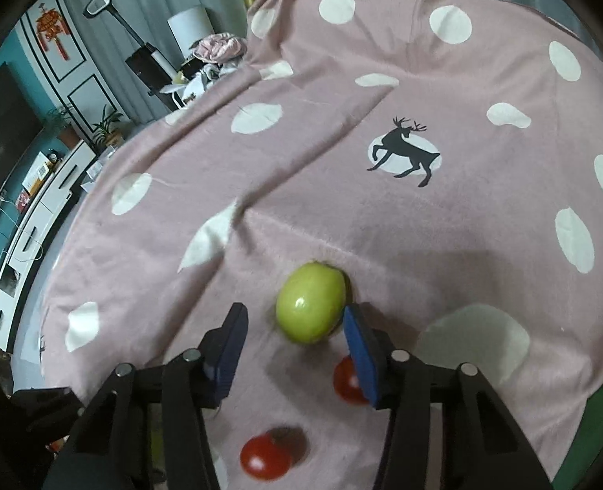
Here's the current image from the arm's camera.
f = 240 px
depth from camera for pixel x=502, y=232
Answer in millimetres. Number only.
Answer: 134
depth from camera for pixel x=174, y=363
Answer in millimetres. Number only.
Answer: 67
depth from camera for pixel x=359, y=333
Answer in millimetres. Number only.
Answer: 91
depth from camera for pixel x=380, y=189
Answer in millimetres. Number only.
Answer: 173
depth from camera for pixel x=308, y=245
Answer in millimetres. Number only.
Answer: 136
